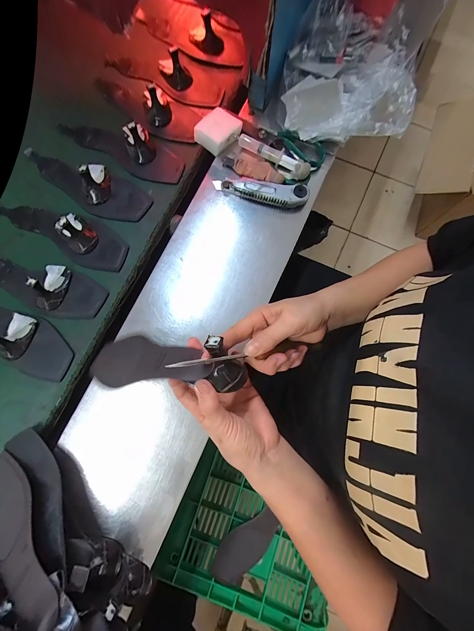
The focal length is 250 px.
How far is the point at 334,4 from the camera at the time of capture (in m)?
0.446

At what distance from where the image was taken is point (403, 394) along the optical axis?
19.9cm

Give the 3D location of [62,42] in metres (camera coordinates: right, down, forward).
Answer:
(-0.365, -0.568, 0.525)

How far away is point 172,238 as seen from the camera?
0.425 metres

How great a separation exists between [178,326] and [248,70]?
0.455m

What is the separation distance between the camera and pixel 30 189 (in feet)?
1.525

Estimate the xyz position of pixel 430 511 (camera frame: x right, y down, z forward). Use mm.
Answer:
(125, 128, 159)

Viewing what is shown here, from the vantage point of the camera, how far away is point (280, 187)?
0.427 m

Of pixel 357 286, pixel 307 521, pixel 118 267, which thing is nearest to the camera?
pixel 307 521

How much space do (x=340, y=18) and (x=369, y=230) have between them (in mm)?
1040

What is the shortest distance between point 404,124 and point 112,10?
54.3cm

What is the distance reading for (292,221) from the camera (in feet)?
1.488

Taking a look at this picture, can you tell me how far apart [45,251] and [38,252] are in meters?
0.012

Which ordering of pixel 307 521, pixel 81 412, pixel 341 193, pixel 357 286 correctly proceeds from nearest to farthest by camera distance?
pixel 307 521 < pixel 357 286 < pixel 81 412 < pixel 341 193

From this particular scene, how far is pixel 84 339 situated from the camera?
403 mm

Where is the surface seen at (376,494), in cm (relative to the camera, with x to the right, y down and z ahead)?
(10.6, 13.7, 18.7)

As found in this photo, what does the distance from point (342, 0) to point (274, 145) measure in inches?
9.49

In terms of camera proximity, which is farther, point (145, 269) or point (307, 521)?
point (145, 269)

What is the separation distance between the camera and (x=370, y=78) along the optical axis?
0.443 metres

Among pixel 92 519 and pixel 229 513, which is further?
pixel 229 513

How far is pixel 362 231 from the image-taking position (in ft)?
4.419

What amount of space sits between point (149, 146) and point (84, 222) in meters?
0.194

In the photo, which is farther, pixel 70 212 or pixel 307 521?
pixel 70 212
